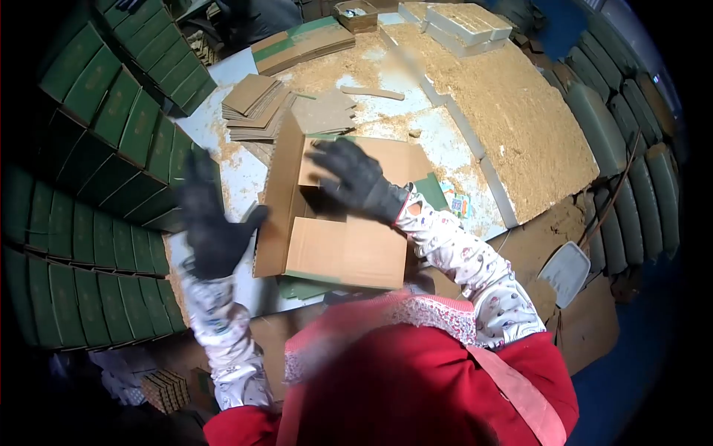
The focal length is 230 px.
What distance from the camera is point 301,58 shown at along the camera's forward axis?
76.4 centimetres

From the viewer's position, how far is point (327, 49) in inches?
30.31

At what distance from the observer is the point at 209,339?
22.3cm

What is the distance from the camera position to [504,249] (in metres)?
1.377

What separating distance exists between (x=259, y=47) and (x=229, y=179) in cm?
66.6

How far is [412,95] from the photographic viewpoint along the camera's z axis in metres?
0.726

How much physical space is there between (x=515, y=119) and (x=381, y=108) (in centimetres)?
51.1

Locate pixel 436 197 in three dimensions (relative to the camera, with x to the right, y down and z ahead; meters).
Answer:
(0.222, -0.048, 0.552)

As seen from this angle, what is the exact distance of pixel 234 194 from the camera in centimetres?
68.7

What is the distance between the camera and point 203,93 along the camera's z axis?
763 mm

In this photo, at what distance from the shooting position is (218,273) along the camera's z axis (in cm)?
20.6

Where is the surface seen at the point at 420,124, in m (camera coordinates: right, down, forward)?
(0.237, -0.306, 0.695)

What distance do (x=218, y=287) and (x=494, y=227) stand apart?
72.1 centimetres

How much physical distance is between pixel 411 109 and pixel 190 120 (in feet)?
3.075

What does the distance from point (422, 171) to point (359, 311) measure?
1.294 feet

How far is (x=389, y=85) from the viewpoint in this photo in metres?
0.742

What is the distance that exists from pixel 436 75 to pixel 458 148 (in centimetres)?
28.2

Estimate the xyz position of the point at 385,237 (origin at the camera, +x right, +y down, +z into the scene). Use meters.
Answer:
(0.056, 0.032, 0.352)
